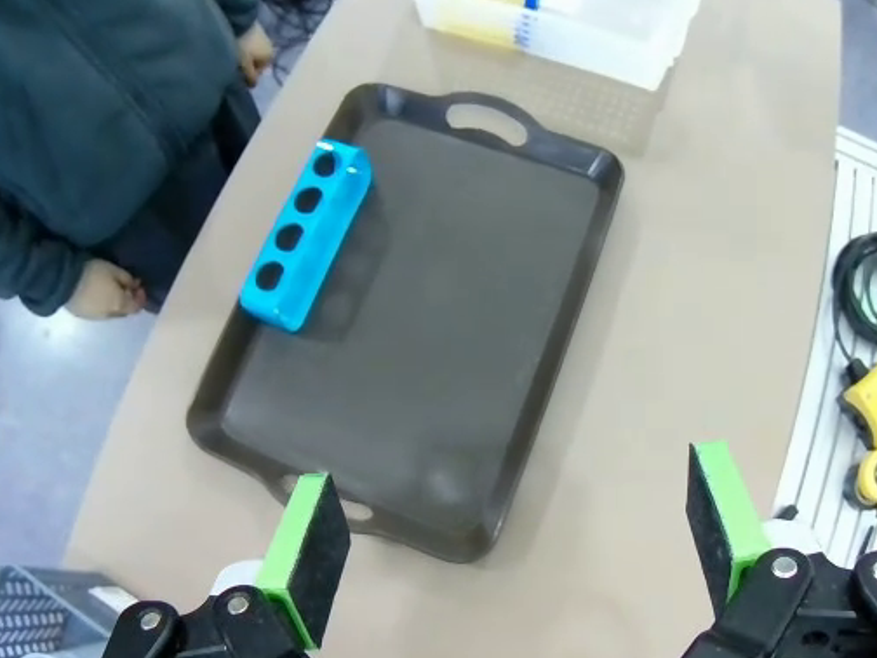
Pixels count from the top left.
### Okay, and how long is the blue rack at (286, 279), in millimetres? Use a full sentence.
At full length, the blue rack at (286, 279) measures close to 172mm.

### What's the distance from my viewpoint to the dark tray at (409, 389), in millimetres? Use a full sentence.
Along the camera's viewing axis, the dark tray at (409, 389) is 538mm out.

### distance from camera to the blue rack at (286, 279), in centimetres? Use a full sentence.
The blue rack at (286, 279) appears at a camera distance of 51.4cm.

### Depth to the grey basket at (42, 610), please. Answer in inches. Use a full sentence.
The grey basket at (42, 610) appears at a camera distance of 17.4in.

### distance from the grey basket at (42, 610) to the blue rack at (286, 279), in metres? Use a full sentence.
The grey basket at (42, 610) and the blue rack at (286, 279) sit about 0.391m from each other.

